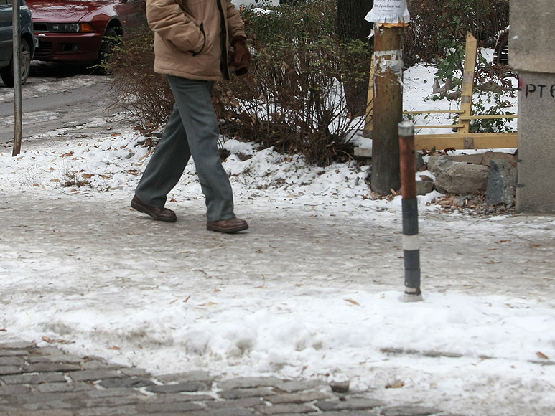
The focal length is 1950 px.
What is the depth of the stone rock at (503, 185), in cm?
1326.9
